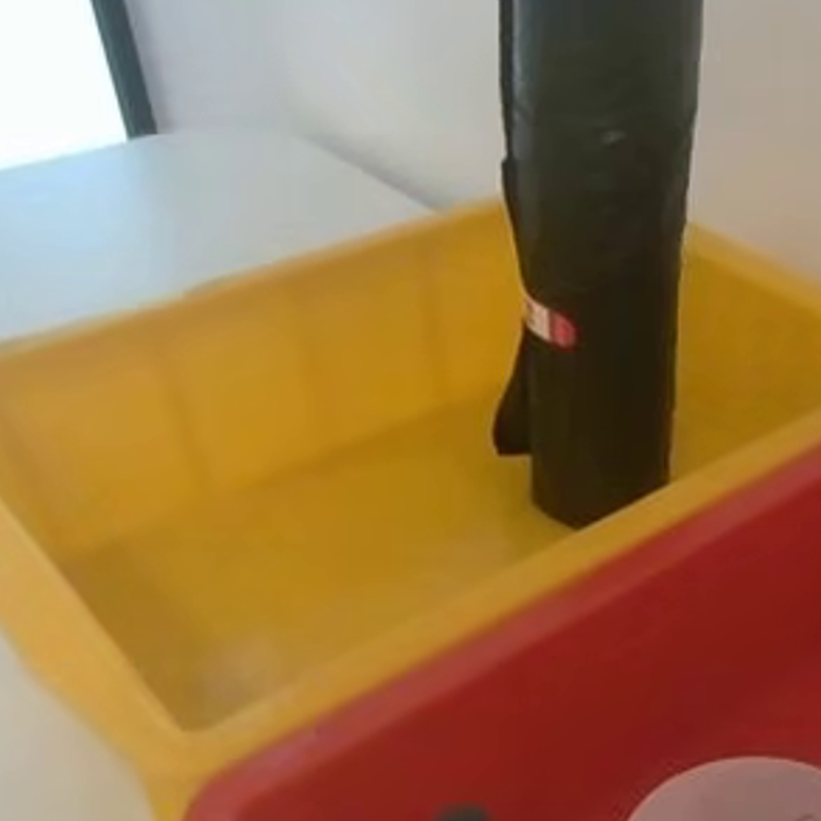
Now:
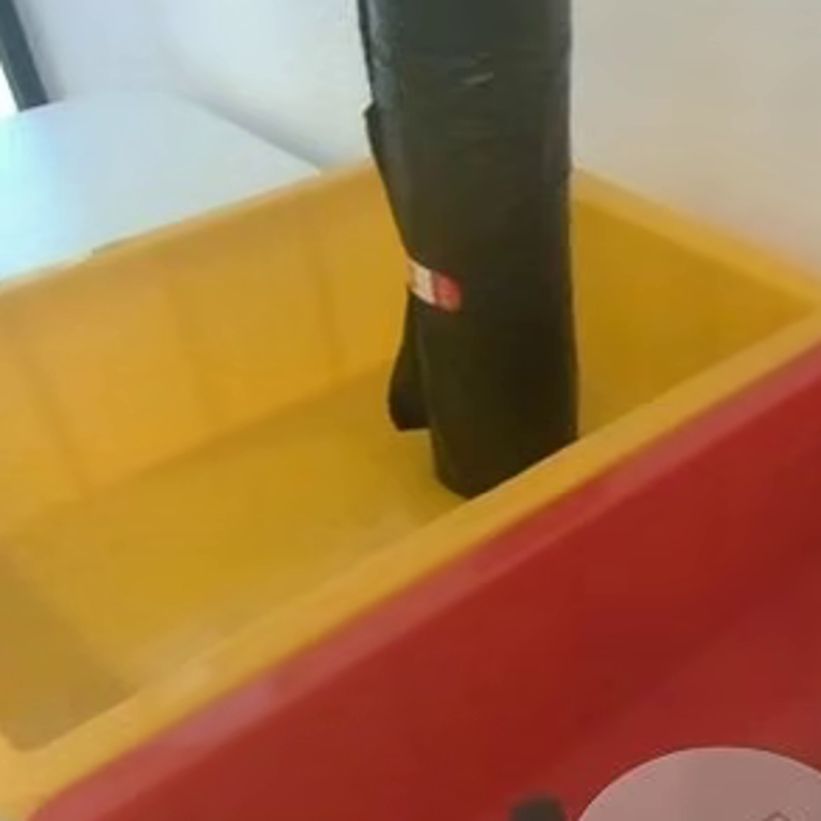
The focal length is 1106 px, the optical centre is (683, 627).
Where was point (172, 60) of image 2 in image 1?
[283, 94]
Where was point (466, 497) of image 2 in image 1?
[569, 526]
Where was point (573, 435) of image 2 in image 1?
[668, 471]
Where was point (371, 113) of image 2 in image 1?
[507, 164]
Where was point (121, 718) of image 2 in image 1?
[273, 708]
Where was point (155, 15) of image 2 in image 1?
[271, 52]
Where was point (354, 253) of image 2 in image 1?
[464, 288]
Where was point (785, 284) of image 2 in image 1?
out of view
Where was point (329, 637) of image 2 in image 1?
[460, 644]
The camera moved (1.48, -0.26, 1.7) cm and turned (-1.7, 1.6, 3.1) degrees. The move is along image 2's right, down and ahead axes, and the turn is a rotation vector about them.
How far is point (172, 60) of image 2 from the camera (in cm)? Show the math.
In image 1: (283, 94)
Lens distortion: too large to triangulate
Depth ≈ 58.5 cm
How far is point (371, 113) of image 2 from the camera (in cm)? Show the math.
In image 1: (507, 164)
Lens distortion: small
Without the rotation = (507, 164) rotated by (1.7, -1.6, -3.1) degrees = (447, 134)
Disparity in x = 447 − 371 = 76 px
Pixels from centre = 447 − 683 = -236 px
Depth = (focal length × move right − pixels from centre × move ahead) / disparity = (1106 × 1.48 − (-236) × 1.7) / 76 = (1636.88 − (-401.2)) / 76 = 2038.08 / 76 = 26.8 cm
